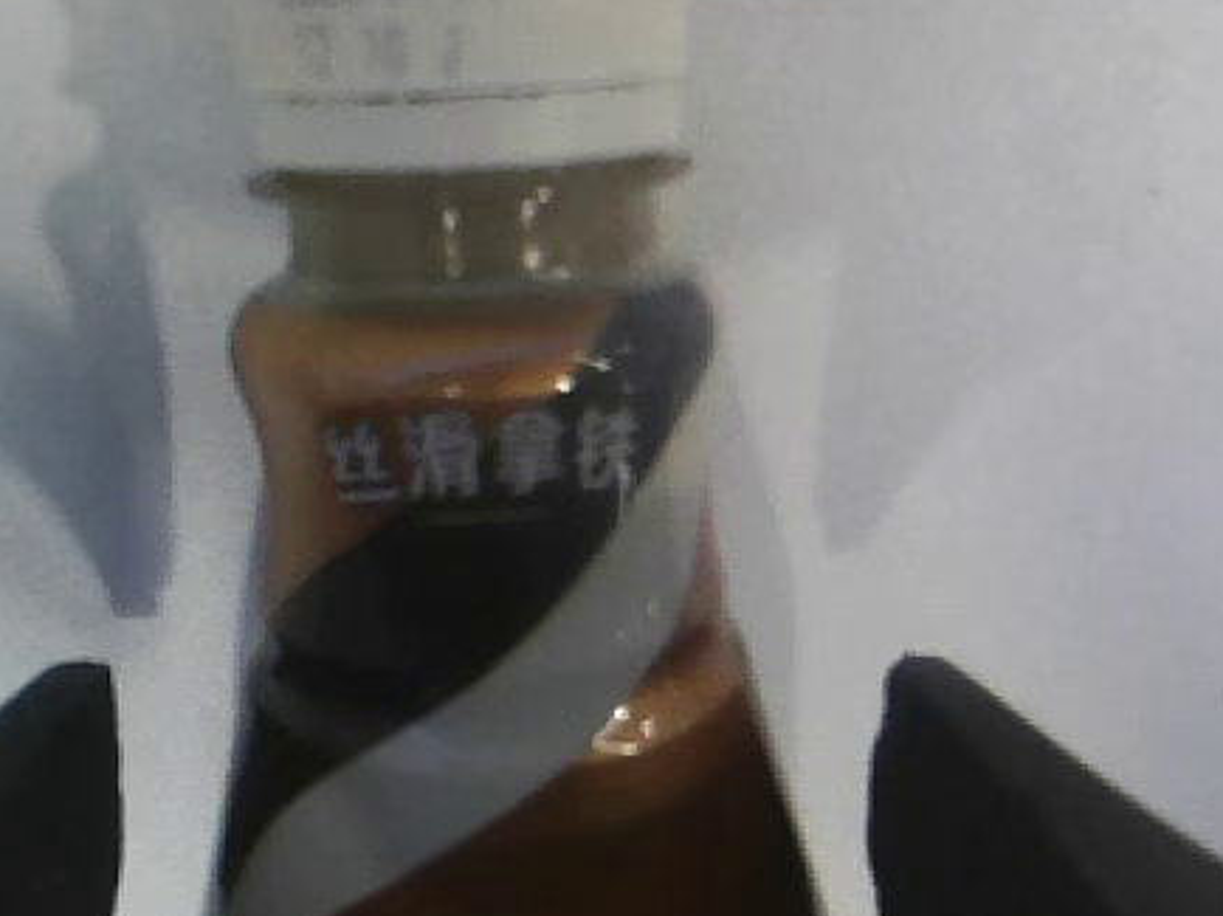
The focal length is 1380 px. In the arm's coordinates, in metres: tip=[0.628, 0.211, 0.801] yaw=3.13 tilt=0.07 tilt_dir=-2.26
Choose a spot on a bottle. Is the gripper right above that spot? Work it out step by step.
Bottle: pixel (511, 892)
Spot straight below the gripper: (499, 757)
Error right in the image ≈ 0.000 m
Error up in the image ≈ 0.006 m, after correcting for the viewing angle (in raw pixels, the point is below the landing spot)
Image right, in the arm's axes = (cos(yaw), sin(yaw)) = (cos(3.13), sin(3.13)) = (-1.000, 0.012)
Image up, in the arm's axes = (-sin(yaw), cos(yaw)) = (-0.012, -1.000)
Move = error right × image right + error up × image up = 0.000 × (-1.000, 0.012) + 0.006 × (-0.012, -1.000) = (0.000, -0.006) m
Target = tip + move = (0.628, 0.211) + (0.000, -0.006) = (0.628, 0.205) m
Distance to move = √(0.000² + (-0.006)²) = 0.006 m
Lined up (within 0.02 m)? 0.006 < 0.02, so yes
